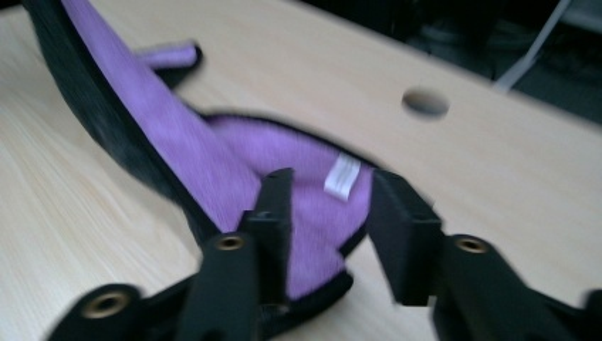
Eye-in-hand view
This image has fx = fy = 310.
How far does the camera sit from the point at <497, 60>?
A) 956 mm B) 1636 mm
B
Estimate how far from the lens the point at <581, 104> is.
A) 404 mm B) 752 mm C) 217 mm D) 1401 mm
D
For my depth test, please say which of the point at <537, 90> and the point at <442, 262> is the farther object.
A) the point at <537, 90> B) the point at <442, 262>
A
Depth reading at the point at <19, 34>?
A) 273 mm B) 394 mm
B
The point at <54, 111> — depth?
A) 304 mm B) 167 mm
A
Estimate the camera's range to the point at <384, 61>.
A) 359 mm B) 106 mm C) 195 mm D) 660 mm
A
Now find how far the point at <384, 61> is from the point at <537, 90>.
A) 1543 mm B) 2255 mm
A
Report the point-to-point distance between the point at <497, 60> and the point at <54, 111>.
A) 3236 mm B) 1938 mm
B
